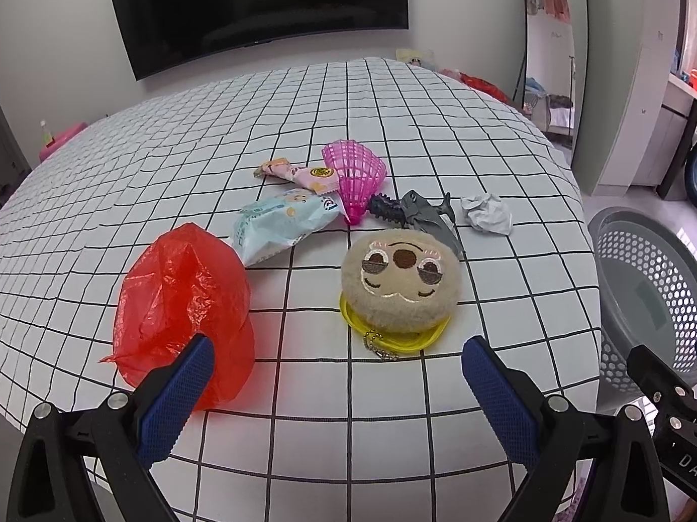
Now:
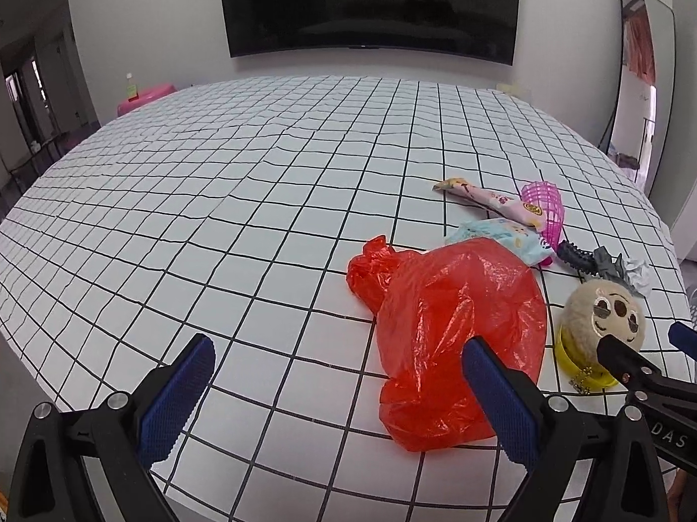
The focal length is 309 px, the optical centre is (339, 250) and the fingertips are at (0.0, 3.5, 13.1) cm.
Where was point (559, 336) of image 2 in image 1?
[344, 299]
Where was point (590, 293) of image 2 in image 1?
[361, 248]
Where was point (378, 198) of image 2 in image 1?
[205, 197]
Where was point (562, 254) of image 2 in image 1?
[373, 209]
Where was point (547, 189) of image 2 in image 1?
[346, 147]
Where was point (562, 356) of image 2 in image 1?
[348, 320]
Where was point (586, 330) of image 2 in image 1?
[354, 289]
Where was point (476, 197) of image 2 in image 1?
[278, 174]
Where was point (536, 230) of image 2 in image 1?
[317, 193]
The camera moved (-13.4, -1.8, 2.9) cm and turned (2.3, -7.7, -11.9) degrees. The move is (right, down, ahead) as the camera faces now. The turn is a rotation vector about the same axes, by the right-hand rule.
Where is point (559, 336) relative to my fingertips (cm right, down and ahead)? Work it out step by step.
In image 1: (344, 299)
Lens distortion: too large to triangulate
Depth ≈ 17.3 cm
Right of the camera ≈ 15.7 cm
Down from the camera ≈ 6.1 cm
From the fingertips = (right, down, depth) - fingertips = (15.7, 6.1, 17.3) - (0.0, 3.5, 13.1) = (15.7, 2.6, 4.2) cm
If I closed now, would that point be between the fingertips? no
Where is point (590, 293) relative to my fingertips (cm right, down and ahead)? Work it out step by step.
In image 1: (361, 248)
Lens distortion: too large to triangulate
Depth ≈ 15.8 cm
Right of the camera ≈ 17.2 cm
Down from the camera ≈ 2.9 cm
From the fingertips = (right, down, depth) - fingertips = (17.2, 2.9, 15.8) - (0.0, 3.5, 13.1) = (17.2, -0.6, 2.7) cm
If I closed now, would that point be between the fingertips? no
